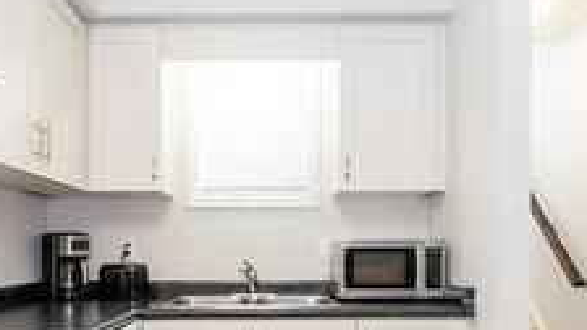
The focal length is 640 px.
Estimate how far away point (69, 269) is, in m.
3.080
